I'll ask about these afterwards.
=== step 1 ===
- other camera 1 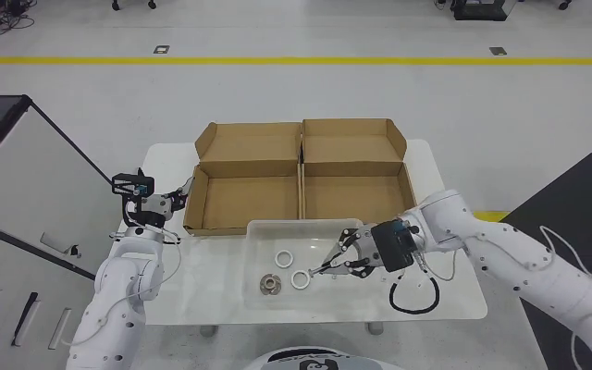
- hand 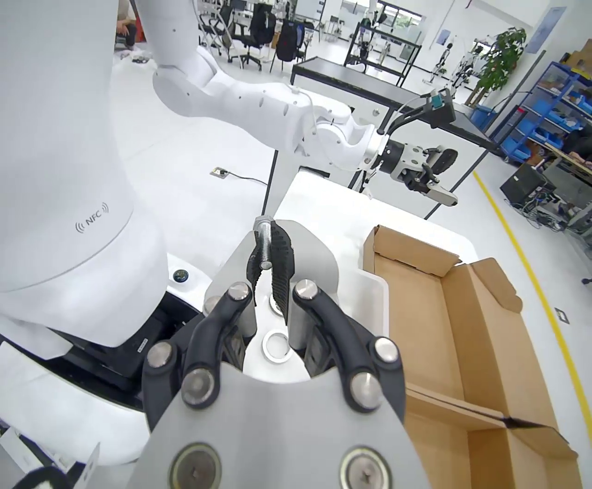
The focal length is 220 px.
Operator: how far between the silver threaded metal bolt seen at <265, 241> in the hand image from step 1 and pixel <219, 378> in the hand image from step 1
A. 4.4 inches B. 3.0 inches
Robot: B
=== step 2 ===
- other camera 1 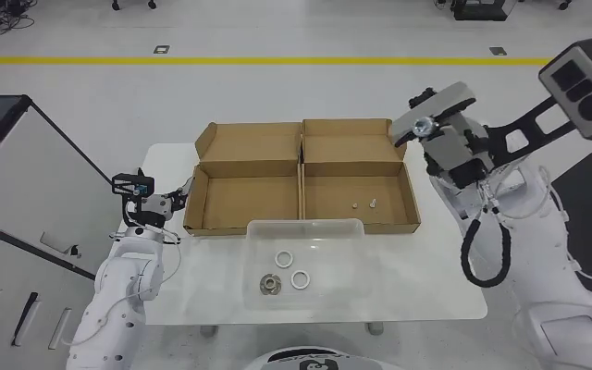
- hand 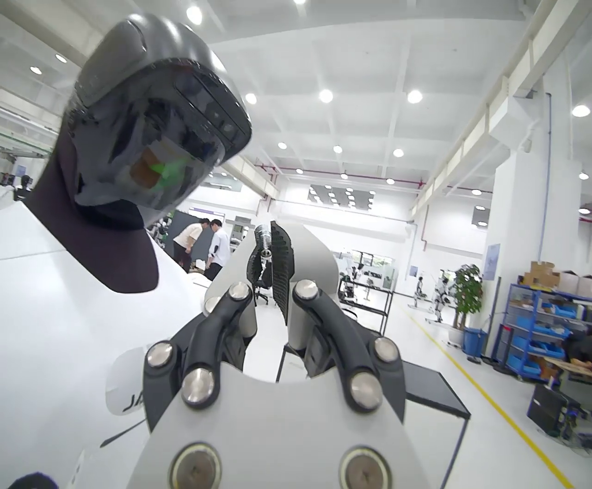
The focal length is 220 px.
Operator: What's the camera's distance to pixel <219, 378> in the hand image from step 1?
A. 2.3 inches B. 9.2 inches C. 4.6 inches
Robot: A
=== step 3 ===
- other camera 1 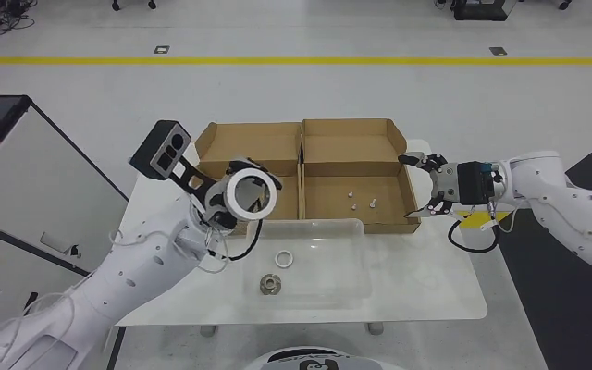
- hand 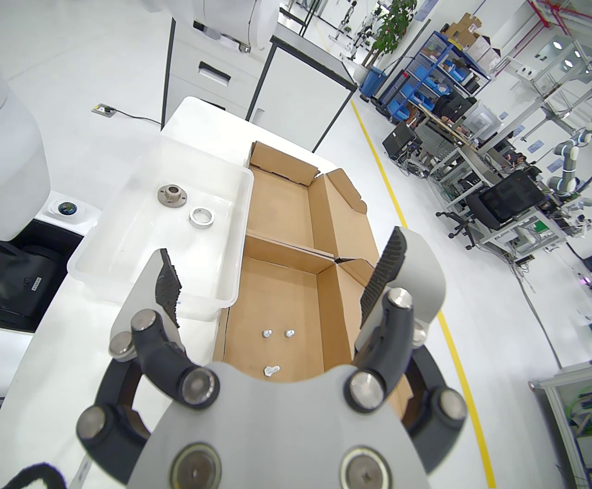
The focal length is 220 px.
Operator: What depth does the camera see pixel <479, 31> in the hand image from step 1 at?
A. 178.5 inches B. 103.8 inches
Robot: A
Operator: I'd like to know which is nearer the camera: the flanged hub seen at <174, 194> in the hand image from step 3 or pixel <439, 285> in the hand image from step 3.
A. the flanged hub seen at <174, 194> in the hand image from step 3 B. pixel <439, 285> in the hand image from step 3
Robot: B
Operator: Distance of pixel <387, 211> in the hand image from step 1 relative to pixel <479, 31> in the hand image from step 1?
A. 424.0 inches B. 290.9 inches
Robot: B
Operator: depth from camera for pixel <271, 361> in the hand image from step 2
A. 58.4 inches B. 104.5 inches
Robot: B
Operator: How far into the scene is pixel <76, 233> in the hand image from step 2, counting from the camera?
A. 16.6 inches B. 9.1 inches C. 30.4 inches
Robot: B
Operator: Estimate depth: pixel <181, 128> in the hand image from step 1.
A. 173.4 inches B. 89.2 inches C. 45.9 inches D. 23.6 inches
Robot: B
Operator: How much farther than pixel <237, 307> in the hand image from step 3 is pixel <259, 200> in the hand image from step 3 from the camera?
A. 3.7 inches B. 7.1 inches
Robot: B
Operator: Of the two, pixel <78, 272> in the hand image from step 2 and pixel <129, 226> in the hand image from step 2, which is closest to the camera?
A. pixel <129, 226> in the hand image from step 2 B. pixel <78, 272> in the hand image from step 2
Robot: B
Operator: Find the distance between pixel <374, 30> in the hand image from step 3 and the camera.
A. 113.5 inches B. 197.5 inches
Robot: B
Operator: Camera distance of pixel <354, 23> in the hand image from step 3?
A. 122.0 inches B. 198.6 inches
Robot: B
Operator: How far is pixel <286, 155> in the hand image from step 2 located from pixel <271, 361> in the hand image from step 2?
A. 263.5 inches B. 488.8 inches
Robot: A
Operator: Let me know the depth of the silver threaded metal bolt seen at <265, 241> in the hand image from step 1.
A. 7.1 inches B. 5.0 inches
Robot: B
